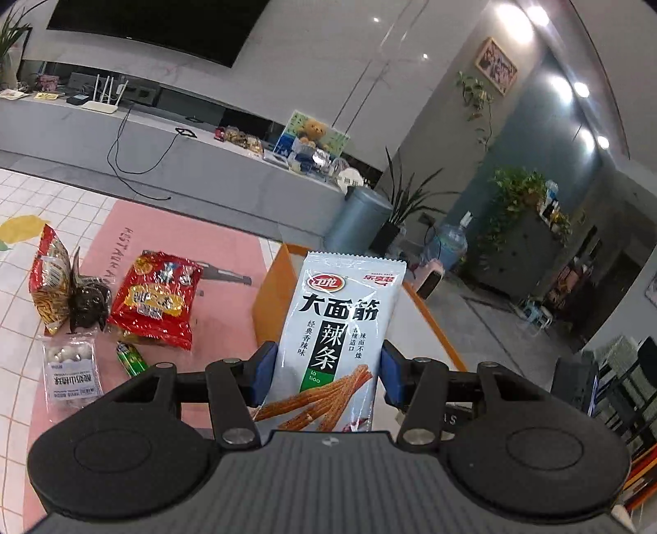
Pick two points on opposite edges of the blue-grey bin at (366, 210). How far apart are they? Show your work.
Actual size ≈ 23.3 cm
Edge pixels: (338, 214), (376, 234)
Size in pixels = √((376 − 338)² + (234 − 214)²) = 43 px
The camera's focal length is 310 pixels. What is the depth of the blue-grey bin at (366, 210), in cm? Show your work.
Depth = focal length × actual size ÷ size in pixels = 310 × 23.3 ÷ 43 = 168.0 cm
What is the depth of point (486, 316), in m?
2.21
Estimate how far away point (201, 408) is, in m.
0.26
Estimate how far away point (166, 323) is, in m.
0.27
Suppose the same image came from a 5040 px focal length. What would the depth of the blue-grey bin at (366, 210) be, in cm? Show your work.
Depth = focal length × actual size ÷ size in pixels = 5040 × 23.3 ÷ 43 = 2731.0 cm
